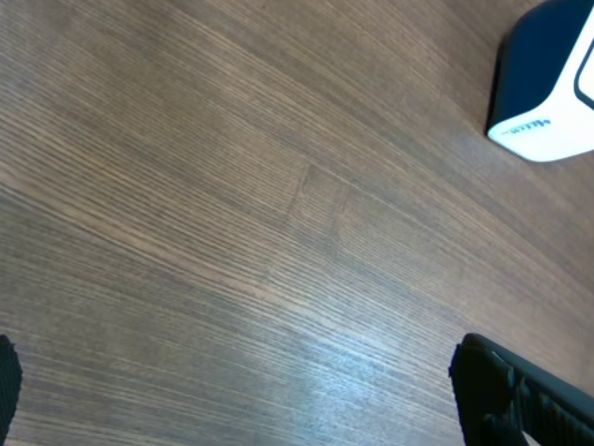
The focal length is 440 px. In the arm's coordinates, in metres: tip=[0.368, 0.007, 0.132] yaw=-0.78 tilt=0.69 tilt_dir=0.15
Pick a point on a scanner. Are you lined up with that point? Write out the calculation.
Scanner: pixel (574, 69)
Where the gripper would land if lowered straight down: (110, 289)
Error right in the picture: about 0.311 m
Error up in the picture: about 0.152 m
Picture right, in the arm's axes = (cos(yaw), sin(yaw)) = (cos(-0.78), sin(-0.78)) = (0.711, -0.703)
Picture up, in the arm's axes = (-sin(yaw), cos(yaw)) = (0.703, 0.711)
Move = error right * picture right + error up * picture up = 0.311 * (0.711, -0.703) + 0.152 * (0.703, 0.711) = (0.328, -0.111) m
New position = tip + move = (0.368, 0.007) + (0.328, -0.111) = (0.696, -0.104) m
Distance to move = sqrt(0.328^2 + (-0.111)^2) = 0.346 m
Lined up (within 0.02 m)? 0.346 >= 0.02, so no
